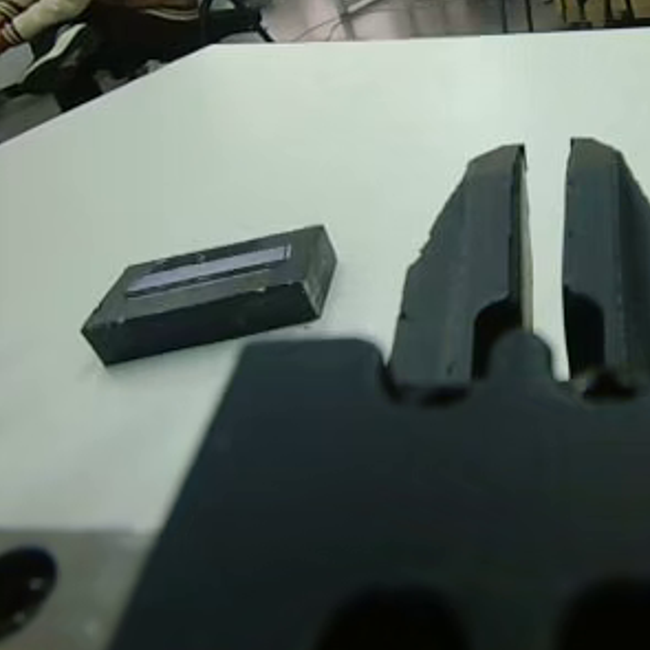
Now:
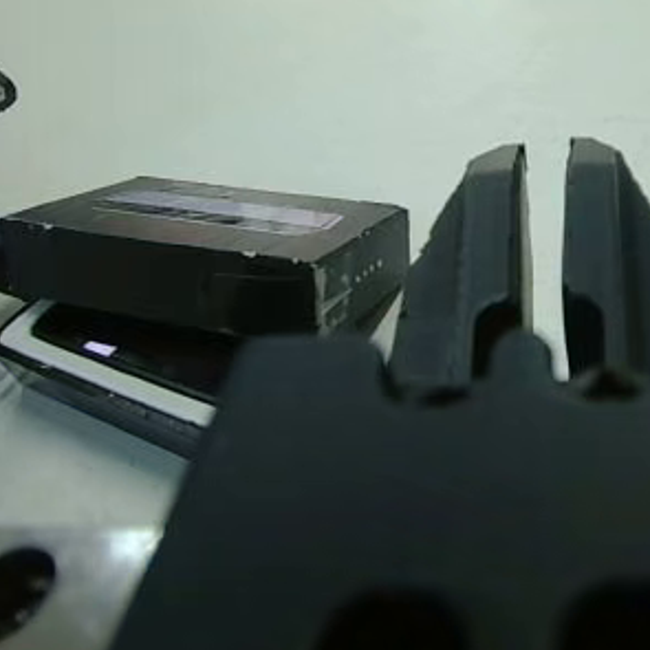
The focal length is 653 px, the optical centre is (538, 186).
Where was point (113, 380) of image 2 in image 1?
out of view
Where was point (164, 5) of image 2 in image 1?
[202, 198]
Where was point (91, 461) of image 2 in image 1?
out of view
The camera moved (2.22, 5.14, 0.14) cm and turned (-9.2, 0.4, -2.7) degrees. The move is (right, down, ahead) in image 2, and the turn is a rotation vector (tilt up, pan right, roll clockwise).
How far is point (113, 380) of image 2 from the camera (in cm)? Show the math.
Same point in image 1: out of view, so can't triangulate
Estimated depth ≈ 17.8 cm
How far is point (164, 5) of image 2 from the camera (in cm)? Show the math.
Same point in image 1: (202, 198)
Lens distortion: small
Corrected for the turn = (202, 198) rotated by (9.2, -0.4, 2.7) degrees = (194, 76)
Parallax in y = 76 - 5 = 71 px
Pixels from centre = 76 - 186 = -110 px
Depth = (focal length × move down - pixels from centre × move ahead) / parallax = (653 × 5.14 - (-110) × 0.14) / 71 = (3356.42 - (-15.4)) / 71 = 3371.82 / 71 = 47.5 cm
